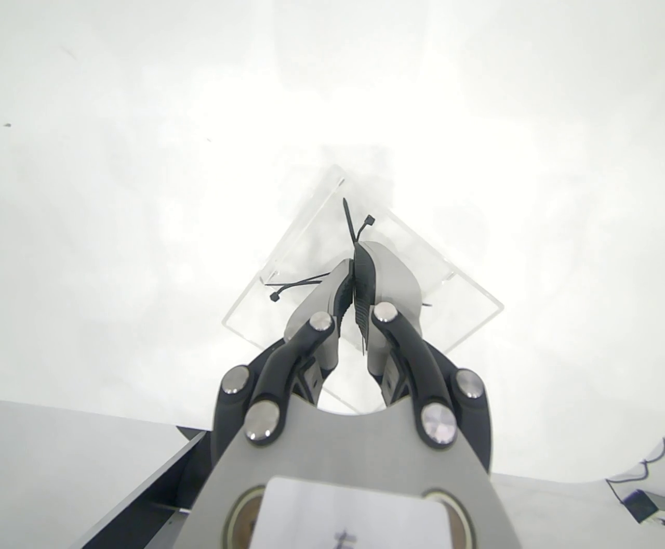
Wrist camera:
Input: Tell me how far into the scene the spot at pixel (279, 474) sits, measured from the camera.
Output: 49 mm
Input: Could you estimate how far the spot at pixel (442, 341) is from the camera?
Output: 160 mm
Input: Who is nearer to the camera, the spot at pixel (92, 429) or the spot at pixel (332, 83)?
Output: the spot at pixel (332, 83)
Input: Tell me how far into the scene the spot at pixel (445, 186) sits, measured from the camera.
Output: 126 mm
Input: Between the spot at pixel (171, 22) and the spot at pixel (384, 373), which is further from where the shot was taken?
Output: the spot at pixel (171, 22)
